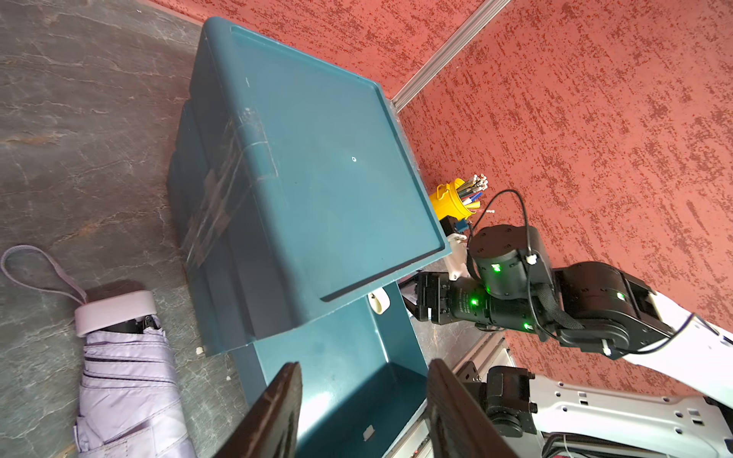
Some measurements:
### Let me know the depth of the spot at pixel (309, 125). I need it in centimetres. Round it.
Approximately 20 cm.

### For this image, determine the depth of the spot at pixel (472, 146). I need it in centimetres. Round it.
The depth is 76 cm.

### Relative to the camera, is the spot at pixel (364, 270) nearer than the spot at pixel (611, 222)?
Yes.

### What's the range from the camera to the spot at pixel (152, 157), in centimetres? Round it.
Looks like 33 cm.

